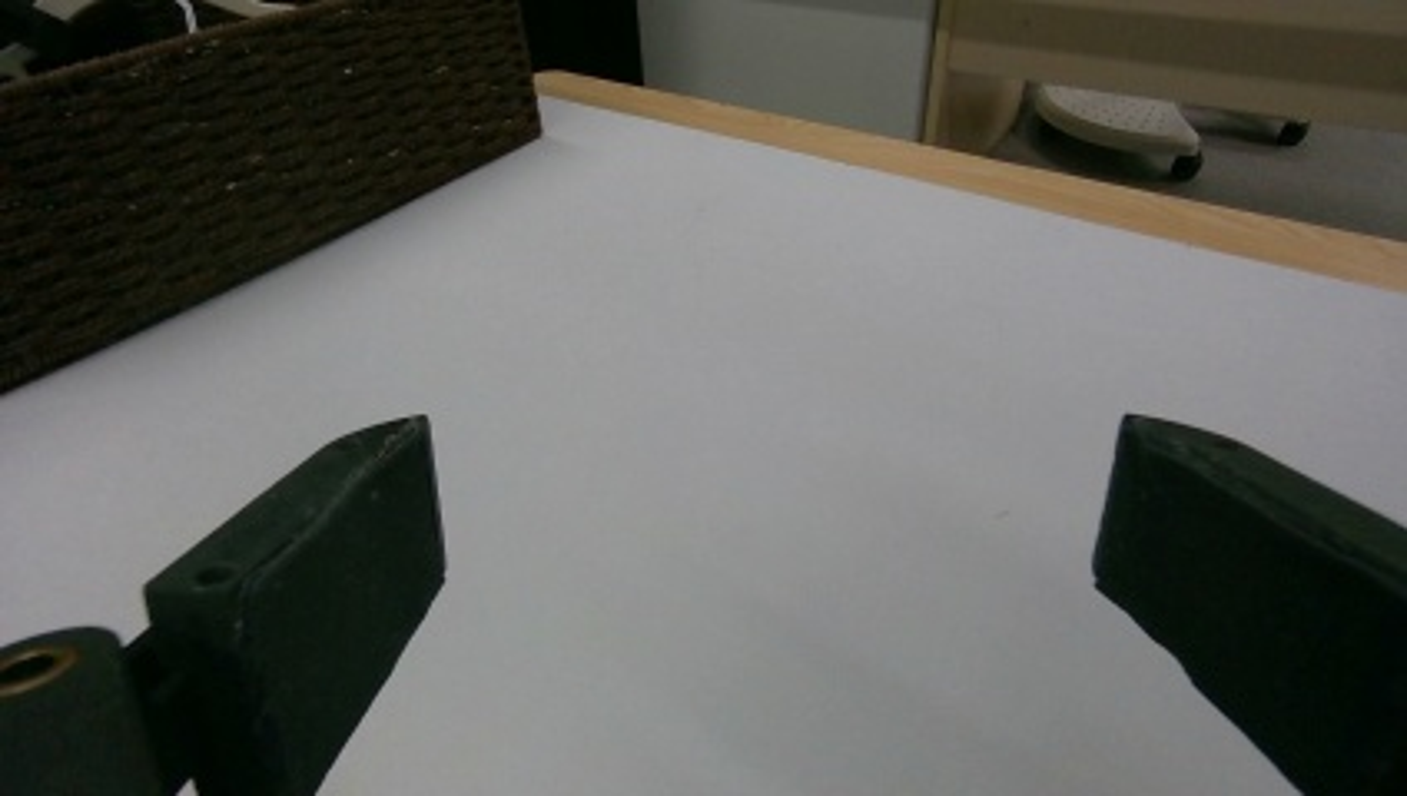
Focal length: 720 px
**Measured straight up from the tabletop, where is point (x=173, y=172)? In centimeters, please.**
About 7.0cm.

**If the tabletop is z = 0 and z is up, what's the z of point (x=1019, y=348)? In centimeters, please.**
About 0.0cm.

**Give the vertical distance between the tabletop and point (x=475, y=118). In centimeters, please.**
About 3.6cm.

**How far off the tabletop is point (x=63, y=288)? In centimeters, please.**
About 3.8cm.

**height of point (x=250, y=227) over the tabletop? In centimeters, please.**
About 3.0cm.

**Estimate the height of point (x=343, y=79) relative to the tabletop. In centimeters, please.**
About 8.4cm.

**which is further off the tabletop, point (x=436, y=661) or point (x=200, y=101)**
Point (x=200, y=101).

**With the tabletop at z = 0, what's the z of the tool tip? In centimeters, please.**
About 12.6cm.

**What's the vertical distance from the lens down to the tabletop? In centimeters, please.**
About 20.6cm.

